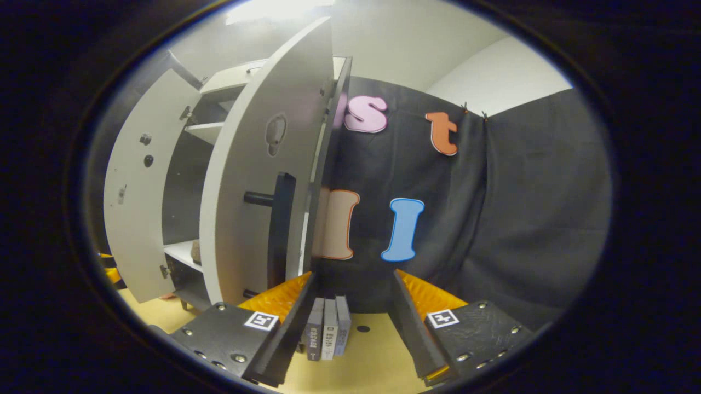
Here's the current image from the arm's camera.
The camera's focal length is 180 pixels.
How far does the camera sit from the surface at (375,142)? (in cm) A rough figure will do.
It's 72 cm away.
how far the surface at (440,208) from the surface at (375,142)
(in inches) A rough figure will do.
18 in or so.
